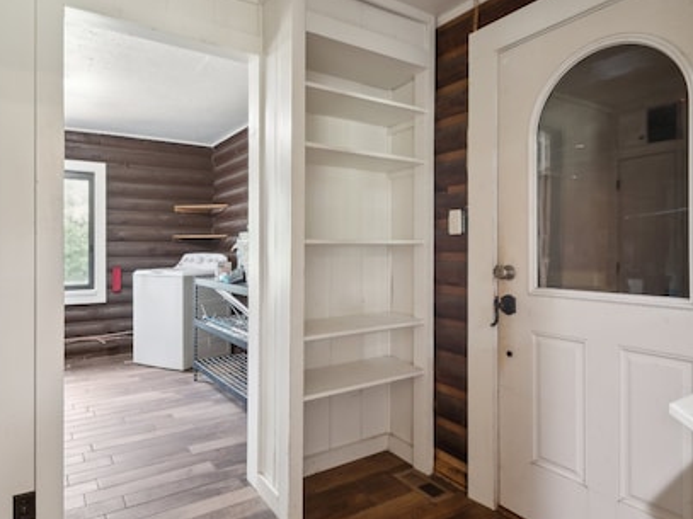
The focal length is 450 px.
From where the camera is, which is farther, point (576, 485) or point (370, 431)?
point (370, 431)

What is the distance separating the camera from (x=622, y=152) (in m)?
1.65

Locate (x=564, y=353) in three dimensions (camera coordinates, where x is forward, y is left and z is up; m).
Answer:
(1.81, -0.88, -0.38)

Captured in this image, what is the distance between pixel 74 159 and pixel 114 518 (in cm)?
413

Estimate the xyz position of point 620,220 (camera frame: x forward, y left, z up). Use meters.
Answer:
(1.67, -1.04, 0.15)

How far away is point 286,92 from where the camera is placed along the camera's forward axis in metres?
1.95

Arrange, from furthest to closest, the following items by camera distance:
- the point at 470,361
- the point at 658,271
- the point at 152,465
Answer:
1. the point at 152,465
2. the point at 470,361
3. the point at 658,271

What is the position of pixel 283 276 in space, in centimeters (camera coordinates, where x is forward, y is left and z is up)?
(200, 28, -7)

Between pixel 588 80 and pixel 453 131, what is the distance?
0.67 meters

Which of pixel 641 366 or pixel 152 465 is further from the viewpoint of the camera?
pixel 152 465

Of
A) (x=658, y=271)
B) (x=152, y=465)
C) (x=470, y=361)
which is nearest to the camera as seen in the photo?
(x=658, y=271)

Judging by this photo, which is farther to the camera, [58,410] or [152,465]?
[152,465]

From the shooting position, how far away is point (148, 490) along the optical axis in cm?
229

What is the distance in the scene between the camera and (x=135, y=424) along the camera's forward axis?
3.13 m

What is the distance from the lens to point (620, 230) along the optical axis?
1.67 metres

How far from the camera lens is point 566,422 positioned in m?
1.82

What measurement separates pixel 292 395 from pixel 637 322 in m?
1.37

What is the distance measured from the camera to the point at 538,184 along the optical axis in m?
1.89

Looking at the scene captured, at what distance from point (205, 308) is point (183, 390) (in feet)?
2.90

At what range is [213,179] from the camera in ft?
18.9

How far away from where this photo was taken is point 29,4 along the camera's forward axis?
1.69 metres

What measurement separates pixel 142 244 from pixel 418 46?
13.9ft

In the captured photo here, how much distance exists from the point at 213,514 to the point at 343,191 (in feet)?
5.60
